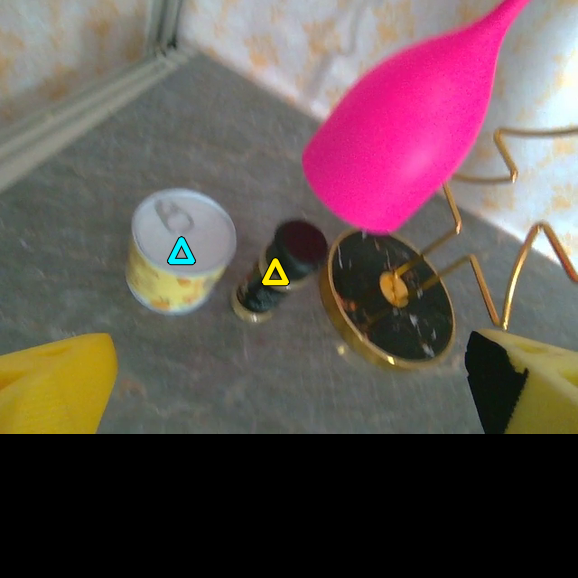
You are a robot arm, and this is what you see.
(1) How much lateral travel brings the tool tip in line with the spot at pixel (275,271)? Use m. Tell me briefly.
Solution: Something like 0.009 m left.
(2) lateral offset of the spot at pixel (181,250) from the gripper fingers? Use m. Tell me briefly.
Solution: That's 0.076 m left.
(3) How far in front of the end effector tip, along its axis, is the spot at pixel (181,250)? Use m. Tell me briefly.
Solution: Something like 0.145 m.
